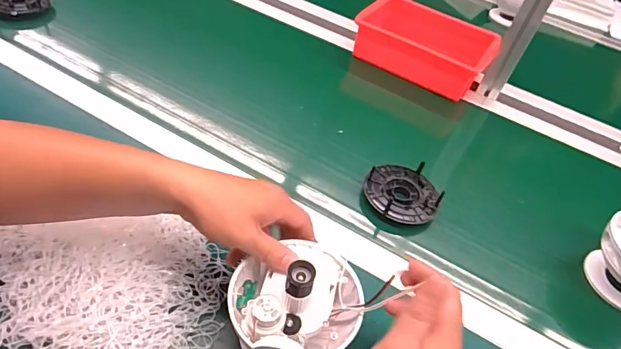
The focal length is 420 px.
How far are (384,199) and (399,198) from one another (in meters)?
0.024

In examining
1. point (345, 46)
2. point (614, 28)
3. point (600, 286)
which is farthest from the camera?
point (614, 28)

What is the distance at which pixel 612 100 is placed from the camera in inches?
47.78

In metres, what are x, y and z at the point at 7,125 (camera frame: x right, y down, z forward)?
(-0.245, -0.040, 0.341)

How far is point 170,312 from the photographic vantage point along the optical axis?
400mm

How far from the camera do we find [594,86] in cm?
123.5

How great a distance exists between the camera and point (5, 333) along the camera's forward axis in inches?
14.40

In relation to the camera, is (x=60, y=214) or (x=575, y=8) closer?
(x=60, y=214)

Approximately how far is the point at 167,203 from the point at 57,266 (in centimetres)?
14.5

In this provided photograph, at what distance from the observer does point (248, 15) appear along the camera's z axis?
2.936ft

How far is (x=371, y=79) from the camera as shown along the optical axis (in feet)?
2.736

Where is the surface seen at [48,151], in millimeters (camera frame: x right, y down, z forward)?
(-213, -19, 342)

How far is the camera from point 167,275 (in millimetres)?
421

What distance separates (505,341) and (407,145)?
471 mm

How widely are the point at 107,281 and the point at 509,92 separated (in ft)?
2.454

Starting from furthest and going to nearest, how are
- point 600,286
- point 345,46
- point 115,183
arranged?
point 345,46 → point 600,286 → point 115,183

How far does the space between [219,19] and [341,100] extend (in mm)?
306

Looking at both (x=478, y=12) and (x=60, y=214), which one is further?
(x=478, y=12)

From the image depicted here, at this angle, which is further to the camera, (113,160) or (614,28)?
(614,28)

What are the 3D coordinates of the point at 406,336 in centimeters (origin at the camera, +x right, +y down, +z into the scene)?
(6.7, 11.3, 29.2)

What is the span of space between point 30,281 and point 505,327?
1.602 ft

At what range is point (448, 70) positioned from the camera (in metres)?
0.743

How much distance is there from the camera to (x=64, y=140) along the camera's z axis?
0.350 metres
